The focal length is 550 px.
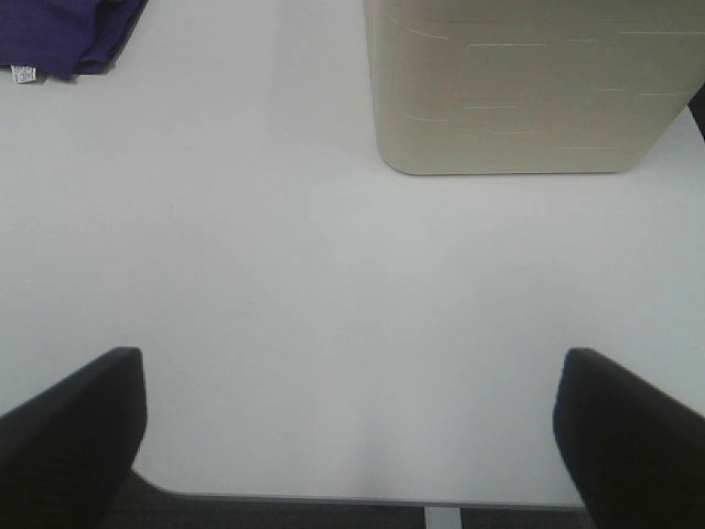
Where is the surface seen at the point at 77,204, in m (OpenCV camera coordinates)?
(-0.202, -0.030, 0.407)

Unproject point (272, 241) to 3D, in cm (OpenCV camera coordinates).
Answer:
(-5.7, -0.3, 39.2)

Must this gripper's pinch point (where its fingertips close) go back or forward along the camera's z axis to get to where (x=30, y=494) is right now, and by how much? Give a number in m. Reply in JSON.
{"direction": "back", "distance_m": 0.043}

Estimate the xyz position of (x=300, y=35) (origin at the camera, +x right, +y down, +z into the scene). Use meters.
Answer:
(-0.049, -0.196, 0.518)

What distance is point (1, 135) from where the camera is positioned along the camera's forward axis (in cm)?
44.3

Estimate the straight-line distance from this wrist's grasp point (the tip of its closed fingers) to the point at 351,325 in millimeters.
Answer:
239

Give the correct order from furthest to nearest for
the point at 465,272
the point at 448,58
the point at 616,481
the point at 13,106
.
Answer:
the point at 13,106 > the point at 465,272 > the point at 448,58 > the point at 616,481

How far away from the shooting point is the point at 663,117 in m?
0.370

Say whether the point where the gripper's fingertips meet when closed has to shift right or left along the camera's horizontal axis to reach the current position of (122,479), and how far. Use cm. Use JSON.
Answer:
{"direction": "left", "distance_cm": 4.5}

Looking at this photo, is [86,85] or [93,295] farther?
[86,85]

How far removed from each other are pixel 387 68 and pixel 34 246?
0.887ft

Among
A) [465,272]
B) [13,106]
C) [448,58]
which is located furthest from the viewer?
[13,106]

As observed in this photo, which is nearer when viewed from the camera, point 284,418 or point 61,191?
point 284,418

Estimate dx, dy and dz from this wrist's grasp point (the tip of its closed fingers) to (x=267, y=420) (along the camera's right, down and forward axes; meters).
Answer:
(-0.050, 0.071, 0.204)

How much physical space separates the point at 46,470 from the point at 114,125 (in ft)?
1.378

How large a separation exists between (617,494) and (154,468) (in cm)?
27.4

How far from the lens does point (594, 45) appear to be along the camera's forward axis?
1.029ft

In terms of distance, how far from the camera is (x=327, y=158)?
17.19 inches

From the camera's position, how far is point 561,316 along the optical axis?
0.365 metres

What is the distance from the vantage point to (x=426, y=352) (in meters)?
0.349

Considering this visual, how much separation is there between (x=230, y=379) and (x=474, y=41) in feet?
0.799

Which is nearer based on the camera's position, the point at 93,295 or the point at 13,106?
the point at 93,295

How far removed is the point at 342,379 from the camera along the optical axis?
0.338m

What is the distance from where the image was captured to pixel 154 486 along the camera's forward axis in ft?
0.998

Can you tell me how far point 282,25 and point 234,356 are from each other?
1.086 ft

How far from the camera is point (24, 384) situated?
0.334 m

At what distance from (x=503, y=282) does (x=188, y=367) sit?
214 mm
